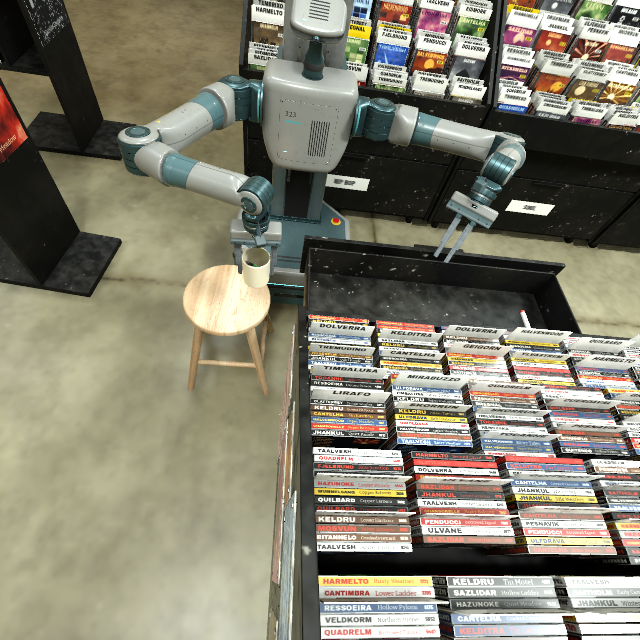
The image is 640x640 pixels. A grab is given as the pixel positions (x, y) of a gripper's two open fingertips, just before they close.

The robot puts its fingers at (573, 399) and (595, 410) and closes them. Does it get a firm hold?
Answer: No

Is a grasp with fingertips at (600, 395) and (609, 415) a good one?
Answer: No

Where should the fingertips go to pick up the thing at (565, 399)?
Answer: [[579, 394], [589, 416]]

